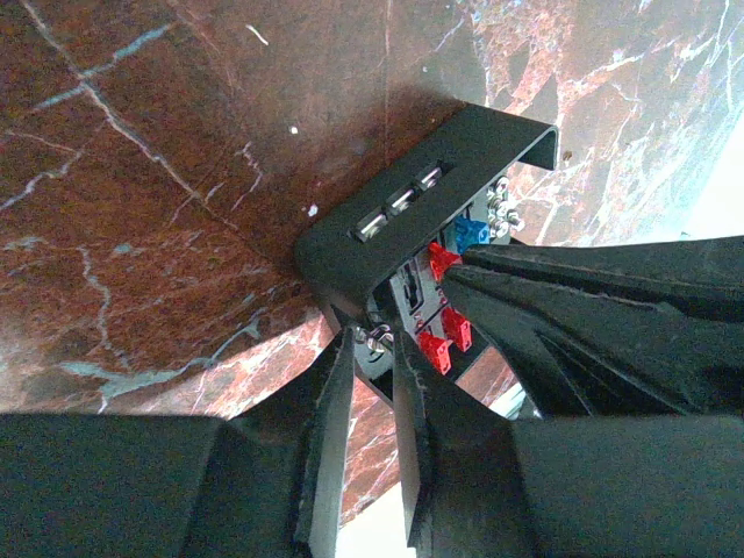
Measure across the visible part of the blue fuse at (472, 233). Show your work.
Real size ≈ 1.0 cm
Edge pixels: (455, 235), (488, 232)
Apparent size = √((488 - 455)² + (235 - 232)²) = 33 px
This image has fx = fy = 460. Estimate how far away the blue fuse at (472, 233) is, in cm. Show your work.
Distance from the camera = focal length × real size / apparent size = 460 × 1.0 / 33 = 13.9 cm
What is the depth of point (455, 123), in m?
0.150
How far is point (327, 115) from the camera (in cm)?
12.0
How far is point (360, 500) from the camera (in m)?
0.257
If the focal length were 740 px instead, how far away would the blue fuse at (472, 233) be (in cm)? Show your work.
Distance from the camera = focal length × real size / apparent size = 740 × 1.0 / 33 = 22.4 cm
